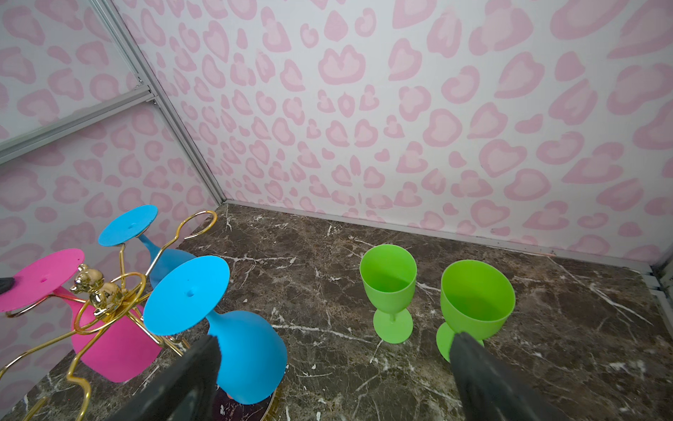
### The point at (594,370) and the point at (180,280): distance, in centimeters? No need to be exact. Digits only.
57

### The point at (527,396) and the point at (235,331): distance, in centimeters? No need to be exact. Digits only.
26

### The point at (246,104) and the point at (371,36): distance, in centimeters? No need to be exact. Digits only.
36

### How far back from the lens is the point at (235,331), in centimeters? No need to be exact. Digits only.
26

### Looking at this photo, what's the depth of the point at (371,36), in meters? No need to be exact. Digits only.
0.43

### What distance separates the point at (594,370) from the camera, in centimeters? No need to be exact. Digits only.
36

